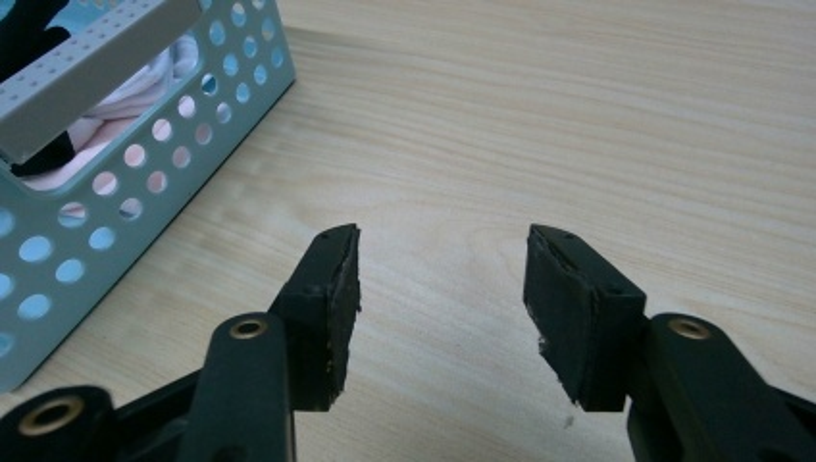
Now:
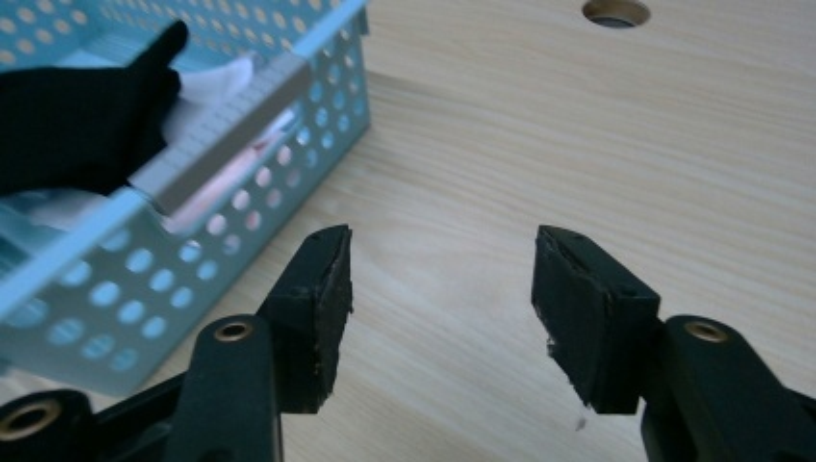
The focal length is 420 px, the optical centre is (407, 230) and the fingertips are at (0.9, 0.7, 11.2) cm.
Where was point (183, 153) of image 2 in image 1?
[26, 82]
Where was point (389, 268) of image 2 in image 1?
[318, 224]
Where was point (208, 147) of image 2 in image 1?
[61, 75]
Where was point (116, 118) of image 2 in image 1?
out of view
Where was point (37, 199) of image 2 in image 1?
out of view
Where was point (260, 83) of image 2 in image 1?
[132, 8]
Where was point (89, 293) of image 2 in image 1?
out of view
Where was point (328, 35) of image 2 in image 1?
out of view
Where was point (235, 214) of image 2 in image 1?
[129, 173]
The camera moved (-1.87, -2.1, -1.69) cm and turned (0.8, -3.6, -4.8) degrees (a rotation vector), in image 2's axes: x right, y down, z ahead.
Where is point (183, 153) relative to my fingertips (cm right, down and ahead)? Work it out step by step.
Same point in image 1: (26, 82)
Lens distortion: small
With the camera's turn undone = (26, 82) rotated by (-0.8, 3.6, 4.8) degrees = (86, 67)
Shift in x = 86 − 183 = -97 px
Pixels from centre = 86 − 407 = -321 px
Depth = (focal length × move right − pixels from centre × move ahead) / shift = (420 × (-1.87) − (-321) × (-1.69)) / (-97) = (-785.4 − 542.49) / (-97) = -1327.89 / (-97) = 13.7 cm
Right of the camera = (x − centre x) × depth / focal length = (183 − 407) × 13.7 / 420 = -7.3 cm
Down from the camera = (y − centre y) × depth / focal length = (153 − 230) × 13.7 / 420 = -2.5 cm
Offset = (right, down, depth) − fingertips = (-7.3, -2.5, 13.7) − (0.9, 0.7, 11.2) = (-8.2, -3.2, 2.5) cm
Between the fingers? no
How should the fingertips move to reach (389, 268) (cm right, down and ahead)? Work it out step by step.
Same point in image 1: (318, 224)
Lens distortion: small
With the camera's turn undone = (318, 224) rotated by (-0.8, 3.6, 4.8) degrees = (346, 224)
Shift in y = 224 − 268 = -44 px
Pixels from centre = 224 − 230 = -6 px
Depth = (focal length × move down − pixels from centre × move ahead) / shift = (420 × (-2.1) − (-6) × (-1.69)) / (-44) = (-882 − 10.14) / (-44) = -892.14 / (-44) = 20.3 cm
Right of the camera = (x − centre x) × depth / focal length = (389 − 407) × 20.3 / 420 = -0.9 cm
Down from the camera = (y − centre y) × depth / focal length = (268 − 230) × 20.3 / 420 = 1.8 cm
Offset = (right, down, depth) − fingertips = (-0.9, 1.8, 20.3) − (0.9, 0.7, 11.2) = (-1.8, 1.1, 9.1) cm
Between the fingers? no
